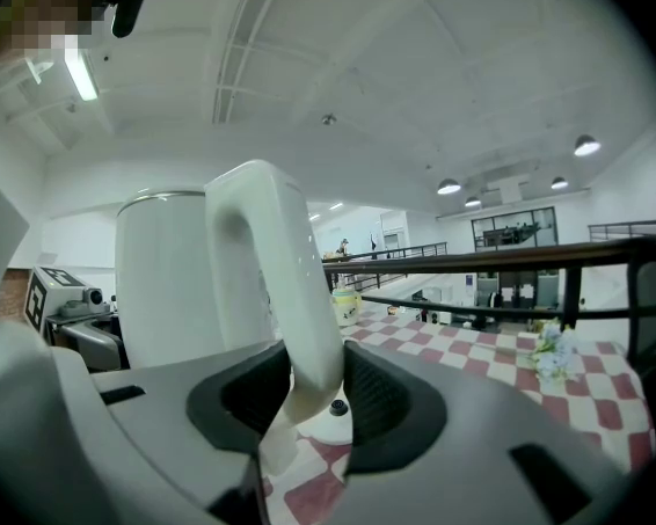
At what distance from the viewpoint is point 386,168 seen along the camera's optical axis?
12.548ft

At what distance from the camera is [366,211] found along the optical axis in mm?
5672

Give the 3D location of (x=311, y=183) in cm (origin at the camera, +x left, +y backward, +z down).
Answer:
(28.7, -291.7, -139.6)

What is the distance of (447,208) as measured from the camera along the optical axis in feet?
18.928

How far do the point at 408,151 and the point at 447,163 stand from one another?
1300mm

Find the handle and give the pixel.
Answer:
(281, 279)

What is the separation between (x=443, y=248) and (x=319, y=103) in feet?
20.794

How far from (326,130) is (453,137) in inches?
104.92

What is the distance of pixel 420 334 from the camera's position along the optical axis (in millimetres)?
578

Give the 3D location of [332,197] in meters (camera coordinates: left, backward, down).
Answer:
(-0.085, -3.187, -1.228)

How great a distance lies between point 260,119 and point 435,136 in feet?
10.998

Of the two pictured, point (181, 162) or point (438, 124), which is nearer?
point (181, 162)

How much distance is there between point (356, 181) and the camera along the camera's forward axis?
3437 mm

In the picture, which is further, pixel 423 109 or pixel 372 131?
pixel 372 131

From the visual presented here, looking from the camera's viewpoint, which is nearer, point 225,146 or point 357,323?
point 357,323

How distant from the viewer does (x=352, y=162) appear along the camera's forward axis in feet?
10.824

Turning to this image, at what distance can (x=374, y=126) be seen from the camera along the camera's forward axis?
2696mm

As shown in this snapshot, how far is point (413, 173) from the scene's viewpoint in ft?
13.675
